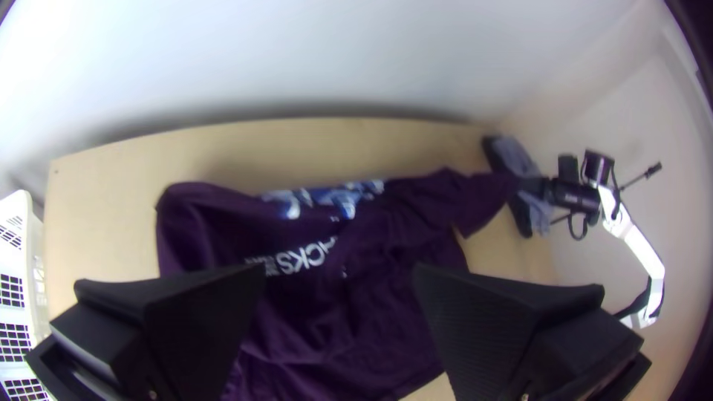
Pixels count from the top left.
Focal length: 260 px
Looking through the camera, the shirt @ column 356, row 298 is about 34.8 cm away.
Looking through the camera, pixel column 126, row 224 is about 26.4 cm away.
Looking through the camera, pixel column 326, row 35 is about 38.8 cm away.
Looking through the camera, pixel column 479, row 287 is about 6.2 cm away.
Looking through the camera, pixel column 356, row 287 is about 35.4 cm away.
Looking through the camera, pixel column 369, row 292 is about 35.6 cm away.
